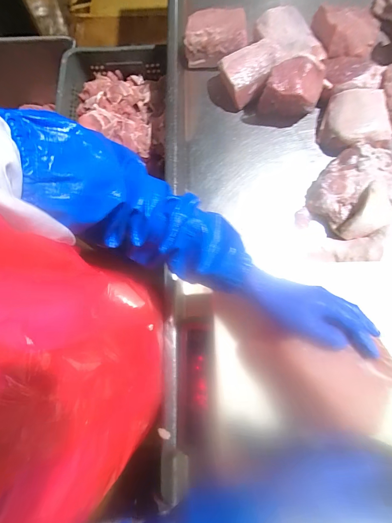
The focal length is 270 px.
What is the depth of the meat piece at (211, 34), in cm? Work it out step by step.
Edge pixels: (183, 38), (247, 38)
Physical size ≈ 15.8 cm
Apparent size = 247 - 183 = 64 px
Distance = focal length * physical size / apparent size = 270 * 15.8 / 64 = 66.7 cm
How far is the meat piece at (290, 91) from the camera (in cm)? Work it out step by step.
Edge pixels: (263, 89), (322, 89)
Physical size ≈ 13.3 cm
Apparent size = 322 - 263 = 59 px
Distance = focal length * physical size / apparent size = 270 * 13.3 / 59 = 60.9 cm
